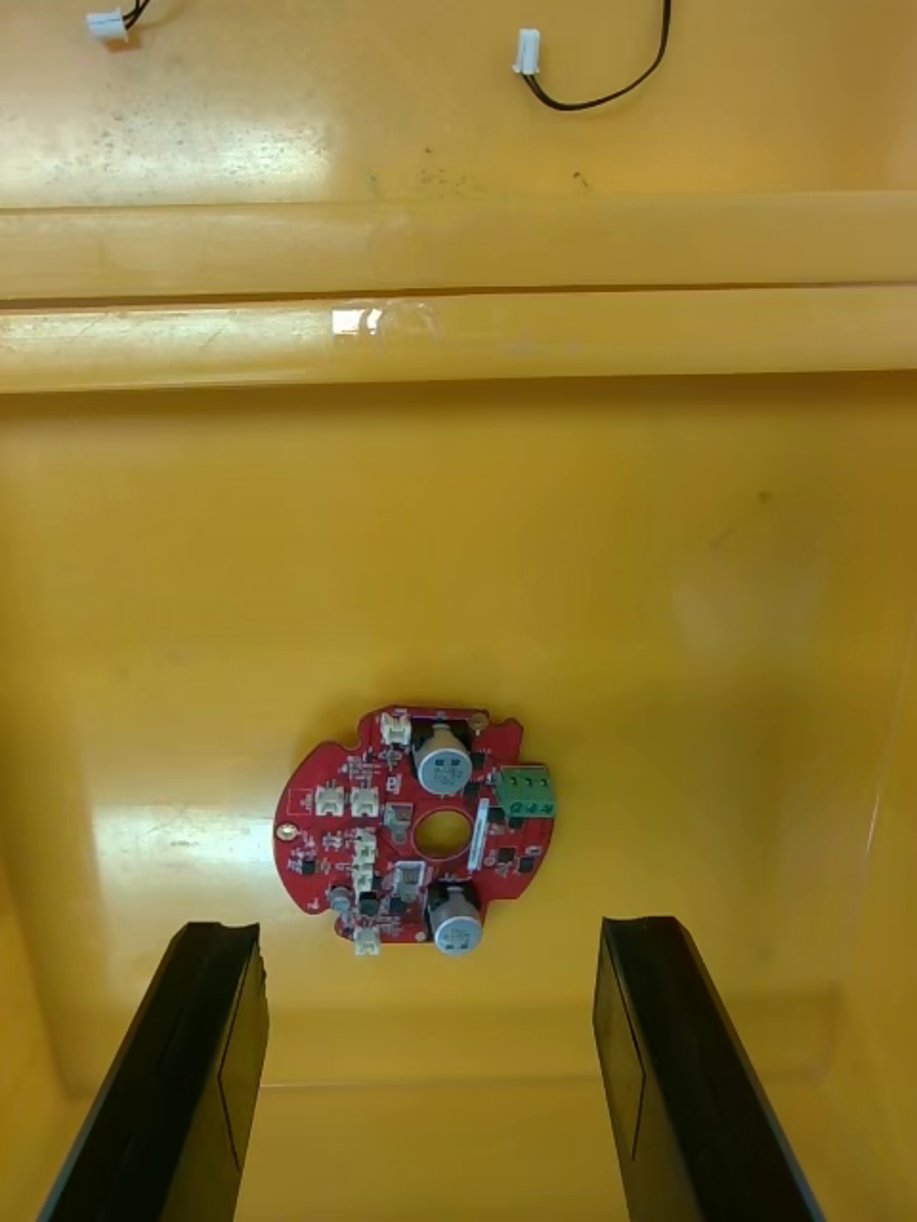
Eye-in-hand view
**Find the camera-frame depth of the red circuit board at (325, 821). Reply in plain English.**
Relative to the camera, the red circuit board at (325, 821) sits at a depth of 23.1 centimetres.

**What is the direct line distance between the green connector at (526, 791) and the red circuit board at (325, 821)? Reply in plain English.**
The real-world distance between the green connector at (526, 791) and the red circuit board at (325, 821) is approximately 6.3 centimetres.

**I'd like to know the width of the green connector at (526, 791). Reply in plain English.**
The span of the green connector at (526, 791) from edge to edge is 1.8 centimetres.

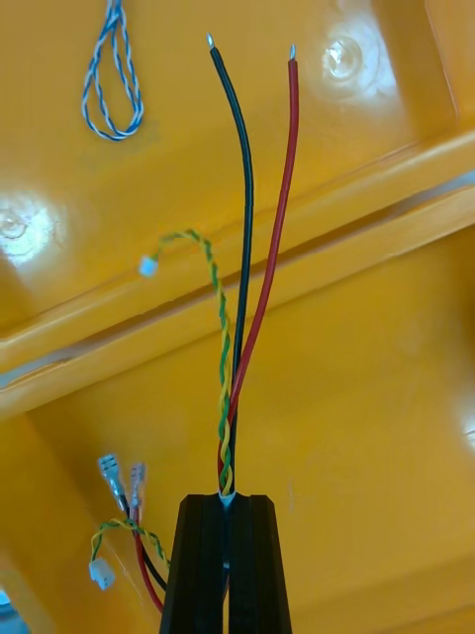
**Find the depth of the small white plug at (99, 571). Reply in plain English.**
Relative to the camera, the small white plug at (99, 571) sits at a depth of 25.8 centimetres.

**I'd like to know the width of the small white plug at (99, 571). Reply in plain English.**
The span of the small white plug at (99, 571) from edge to edge is 1.3 centimetres.

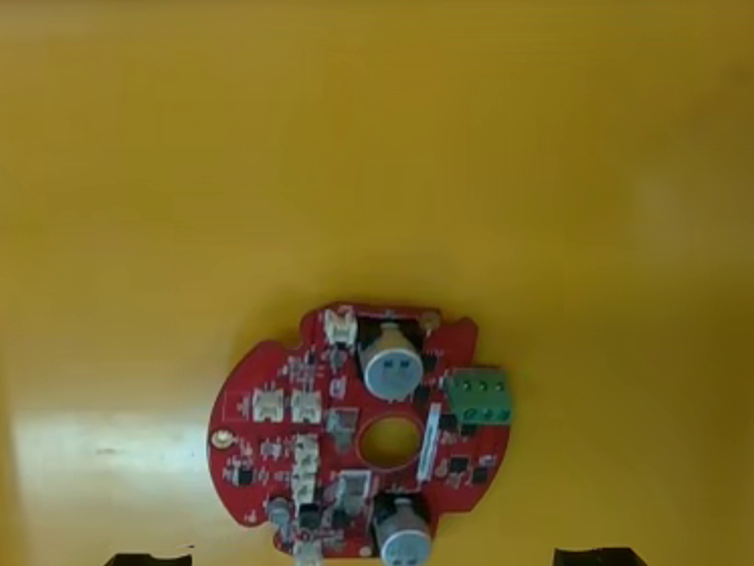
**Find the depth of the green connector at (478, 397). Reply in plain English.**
Relative to the camera, the green connector at (478, 397) sits at a depth of 22.8 centimetres.

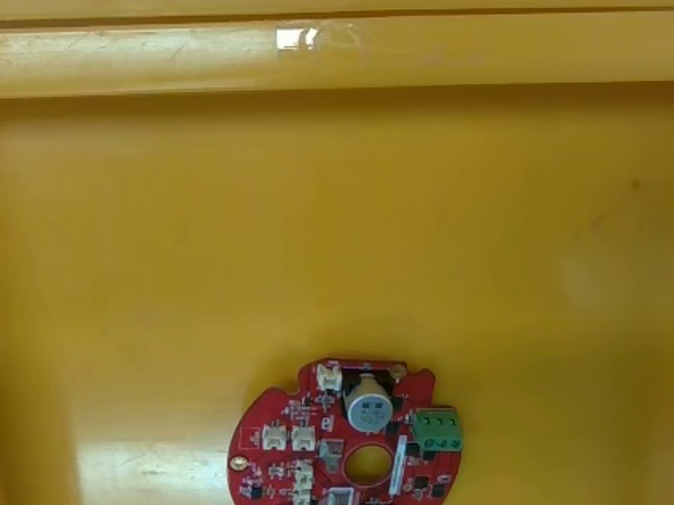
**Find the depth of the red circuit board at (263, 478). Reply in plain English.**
Relative to the camera, the red circuit board at (263, 478) sits at a depth of 23.7 centimetres.

